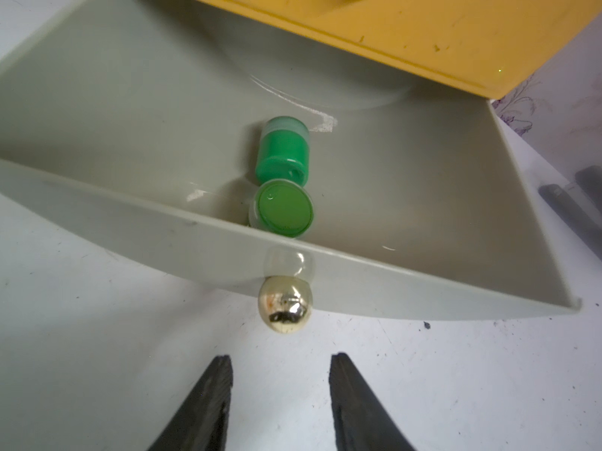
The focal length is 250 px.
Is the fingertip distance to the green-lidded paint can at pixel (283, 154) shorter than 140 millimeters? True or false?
true

